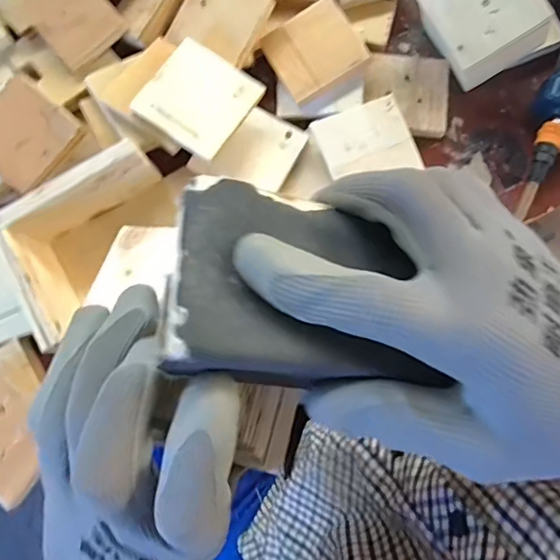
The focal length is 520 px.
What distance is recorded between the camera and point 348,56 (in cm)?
49.6

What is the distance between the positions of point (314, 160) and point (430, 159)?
0.123 m

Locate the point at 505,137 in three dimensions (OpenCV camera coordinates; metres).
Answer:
(0.240, -0.154, 0.523)

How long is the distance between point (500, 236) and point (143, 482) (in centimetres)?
16.1

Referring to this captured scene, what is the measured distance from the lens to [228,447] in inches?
7.41

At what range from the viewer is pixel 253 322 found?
18.6 cm

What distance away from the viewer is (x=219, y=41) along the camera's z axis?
49.1 cm

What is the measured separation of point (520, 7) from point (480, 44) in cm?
4.4

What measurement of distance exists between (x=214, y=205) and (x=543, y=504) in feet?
0.666

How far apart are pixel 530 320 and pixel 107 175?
38.7 centimetres

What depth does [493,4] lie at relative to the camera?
1.476 feet

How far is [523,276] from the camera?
19.0 cm

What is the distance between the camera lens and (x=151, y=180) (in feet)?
1.702

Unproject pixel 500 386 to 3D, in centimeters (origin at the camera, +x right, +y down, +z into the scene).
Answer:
(8.0, 3.7, 18.6)

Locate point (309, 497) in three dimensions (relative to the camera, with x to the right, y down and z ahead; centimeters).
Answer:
(2.5, 16.7, 42.7)

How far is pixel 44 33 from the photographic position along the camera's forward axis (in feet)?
1.641

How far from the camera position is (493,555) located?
0.835 feet
